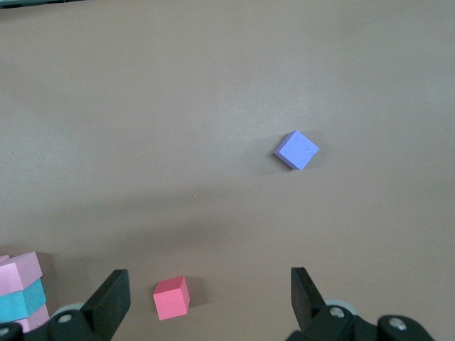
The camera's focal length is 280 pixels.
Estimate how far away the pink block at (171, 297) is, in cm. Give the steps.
Actual size ≈ 7.7 cm
Edges: (167, 280), (176, 316)
Size in pixels = √((176 - 167)² + (316 - 280)²) = 37 px
Depth = focal length × actual size / size in pixels = 280 × 7.7 / 37 = 58.3 cm
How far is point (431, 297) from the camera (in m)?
0.645
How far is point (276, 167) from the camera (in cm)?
61.9
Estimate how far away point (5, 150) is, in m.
0.605
